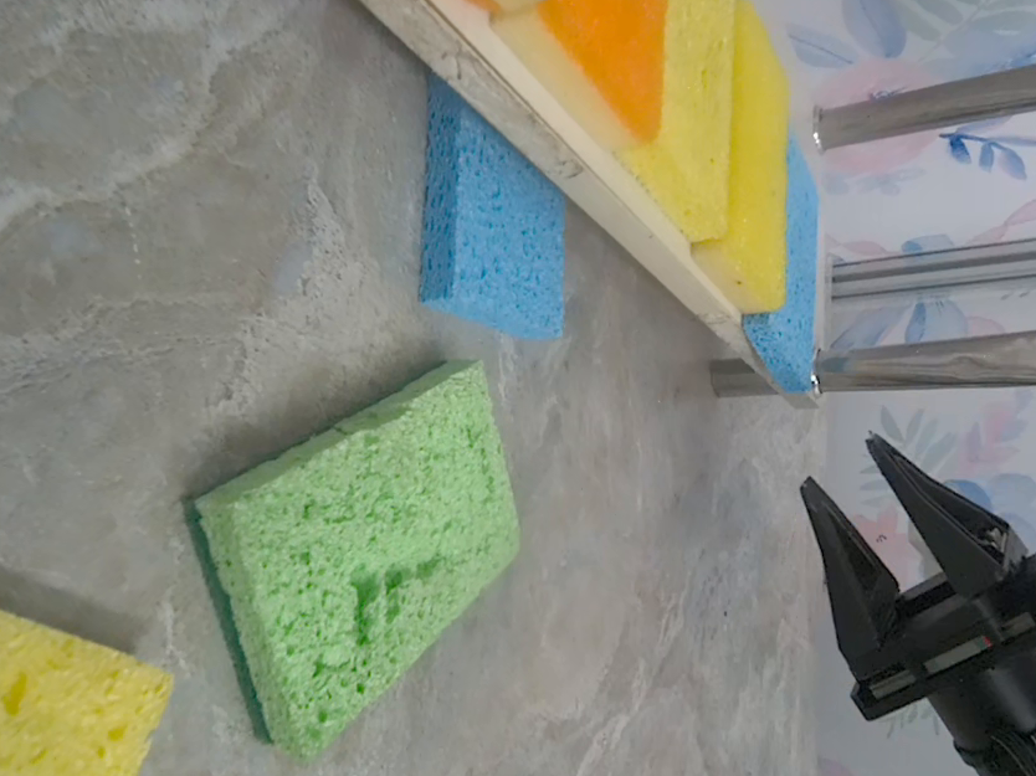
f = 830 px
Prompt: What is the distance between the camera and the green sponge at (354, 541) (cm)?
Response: 23.8 cm or so.

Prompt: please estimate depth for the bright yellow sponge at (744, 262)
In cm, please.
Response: Roughly 35.5 cm.

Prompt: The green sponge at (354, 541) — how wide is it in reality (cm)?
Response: It's about 7.4 cm across.

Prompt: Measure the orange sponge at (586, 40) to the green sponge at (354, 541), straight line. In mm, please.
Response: Around 148 mm.

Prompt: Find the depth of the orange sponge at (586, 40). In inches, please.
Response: I'd say 9.2 in.

